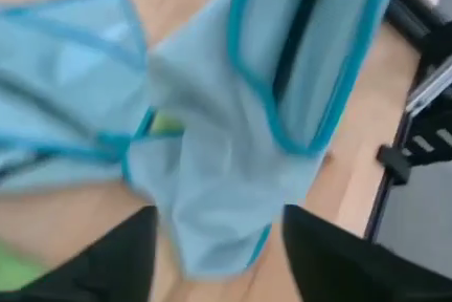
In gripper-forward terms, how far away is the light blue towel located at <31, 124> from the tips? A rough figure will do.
0.14 metres from the fingertips.

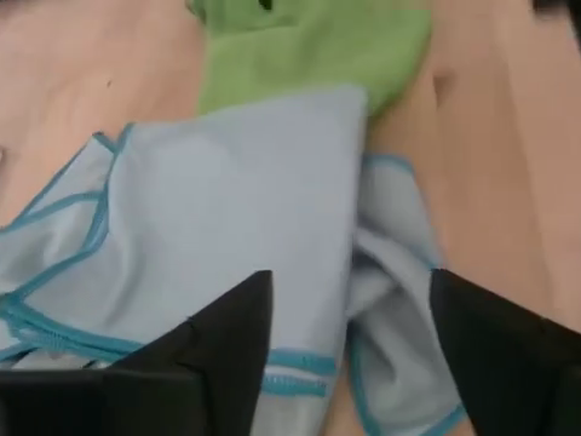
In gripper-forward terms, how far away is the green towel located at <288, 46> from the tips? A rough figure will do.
0.19 metres from the fingertips.

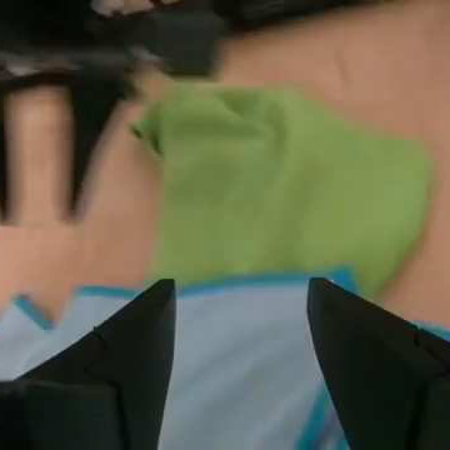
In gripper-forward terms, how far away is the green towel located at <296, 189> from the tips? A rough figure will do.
0.12 metres from the fingertips.

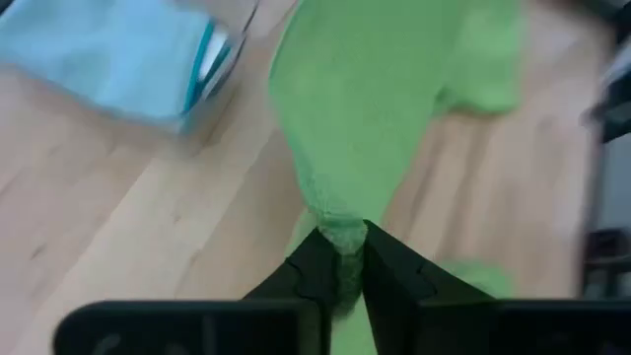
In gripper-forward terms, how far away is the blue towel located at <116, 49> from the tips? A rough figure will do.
0.23 metres from the fingertips.

